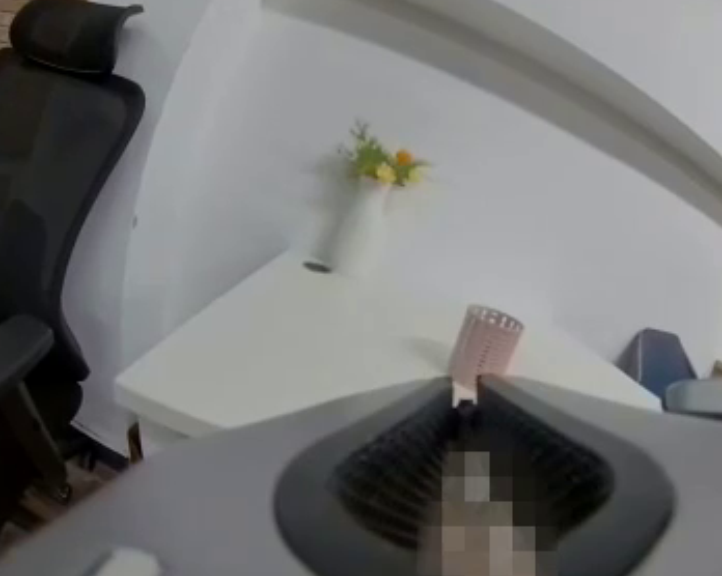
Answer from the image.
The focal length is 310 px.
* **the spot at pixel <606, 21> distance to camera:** 43.8 cm.
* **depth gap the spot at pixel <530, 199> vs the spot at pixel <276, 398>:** 42.8 cm.
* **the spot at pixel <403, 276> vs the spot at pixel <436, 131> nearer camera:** The spot at pixel <436, 131>.
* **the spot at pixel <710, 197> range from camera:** 67.7 cm.
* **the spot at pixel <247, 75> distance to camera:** 70.0 cm.
